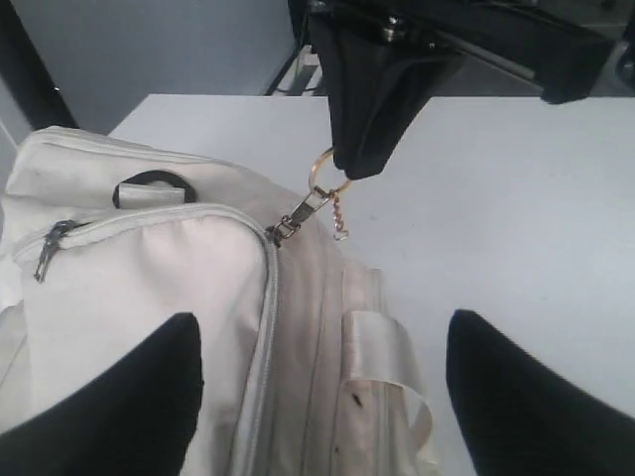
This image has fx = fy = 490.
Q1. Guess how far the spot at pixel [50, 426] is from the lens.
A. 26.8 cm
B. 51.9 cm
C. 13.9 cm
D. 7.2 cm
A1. D

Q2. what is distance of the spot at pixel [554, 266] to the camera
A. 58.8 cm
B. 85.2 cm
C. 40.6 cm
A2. C

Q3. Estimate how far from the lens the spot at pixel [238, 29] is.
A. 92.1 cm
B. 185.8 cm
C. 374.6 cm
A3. B

